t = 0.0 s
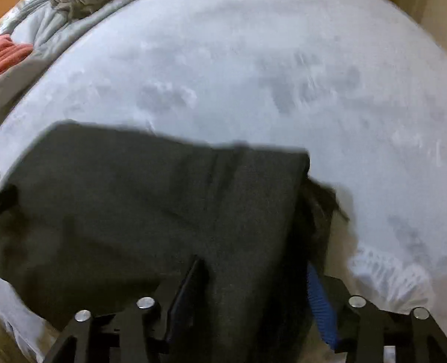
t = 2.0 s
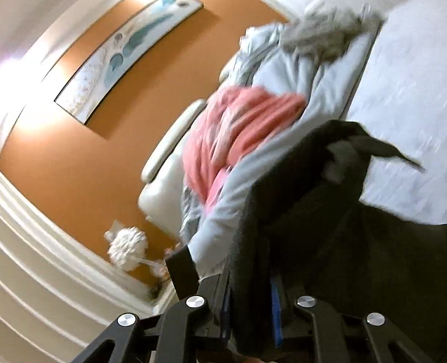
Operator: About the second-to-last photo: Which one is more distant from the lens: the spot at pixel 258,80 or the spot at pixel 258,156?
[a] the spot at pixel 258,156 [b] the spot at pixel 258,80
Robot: b
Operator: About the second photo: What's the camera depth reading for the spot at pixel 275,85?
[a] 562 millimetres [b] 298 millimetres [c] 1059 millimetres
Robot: c
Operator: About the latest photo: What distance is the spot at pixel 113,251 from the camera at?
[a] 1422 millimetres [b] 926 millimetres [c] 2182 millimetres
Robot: a
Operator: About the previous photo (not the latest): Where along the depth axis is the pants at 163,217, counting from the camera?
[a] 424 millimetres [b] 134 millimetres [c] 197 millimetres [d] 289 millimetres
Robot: b
